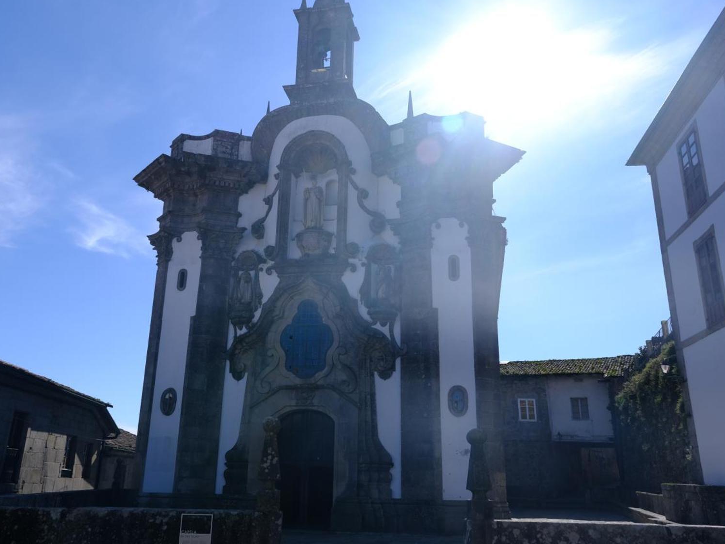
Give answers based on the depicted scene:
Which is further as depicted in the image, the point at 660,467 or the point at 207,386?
the point at 660,467

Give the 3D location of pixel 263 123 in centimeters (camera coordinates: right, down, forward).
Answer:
(-290, -436, 1878)

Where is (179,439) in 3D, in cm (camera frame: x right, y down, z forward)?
(-455, 415, 1599)

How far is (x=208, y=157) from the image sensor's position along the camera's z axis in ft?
59.0

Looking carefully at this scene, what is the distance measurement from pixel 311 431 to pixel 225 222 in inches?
244

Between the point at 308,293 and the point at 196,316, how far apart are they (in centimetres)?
305

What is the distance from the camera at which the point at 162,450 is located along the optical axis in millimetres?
16169

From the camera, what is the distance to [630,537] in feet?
18.0

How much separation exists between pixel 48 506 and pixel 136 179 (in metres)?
10.8

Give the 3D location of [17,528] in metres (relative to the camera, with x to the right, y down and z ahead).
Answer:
(-3.28, 2.43, 6.10)

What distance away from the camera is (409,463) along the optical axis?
1497 centimetres

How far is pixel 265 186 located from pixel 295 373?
5513mm

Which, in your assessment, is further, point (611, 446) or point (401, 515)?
point (611, 446)

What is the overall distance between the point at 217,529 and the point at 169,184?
45.8 ft

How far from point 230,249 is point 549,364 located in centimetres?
2344

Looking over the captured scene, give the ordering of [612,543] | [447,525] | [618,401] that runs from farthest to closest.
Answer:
[618,401], [447,525], [612,543]

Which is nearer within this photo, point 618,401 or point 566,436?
point 618,401

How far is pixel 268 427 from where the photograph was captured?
6836 mm

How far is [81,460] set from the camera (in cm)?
2112

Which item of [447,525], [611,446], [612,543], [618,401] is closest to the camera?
[612,543]

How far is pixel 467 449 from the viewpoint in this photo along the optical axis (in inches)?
584

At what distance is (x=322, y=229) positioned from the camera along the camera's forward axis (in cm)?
1742

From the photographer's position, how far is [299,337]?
656 inches
